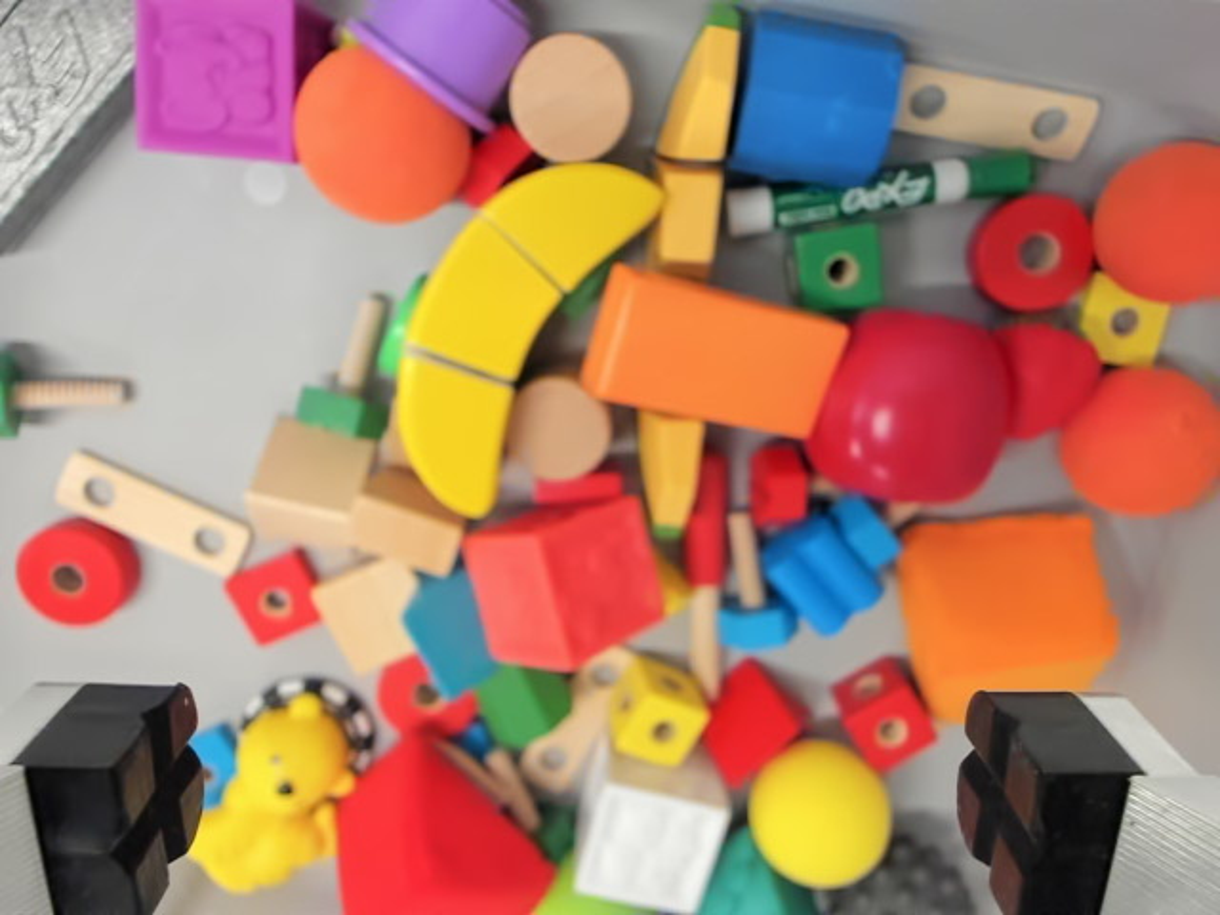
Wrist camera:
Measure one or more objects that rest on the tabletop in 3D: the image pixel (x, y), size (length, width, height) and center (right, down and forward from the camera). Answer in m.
- orange cube: [999, 603]; [0.080, 0.075, 0.054]; [0.166, 0.066, 0.409] m
- yellow bear toy: [275, 818]; [0.089, 0.056, 0.039]; [-0.145, 0.149, 0.440] m

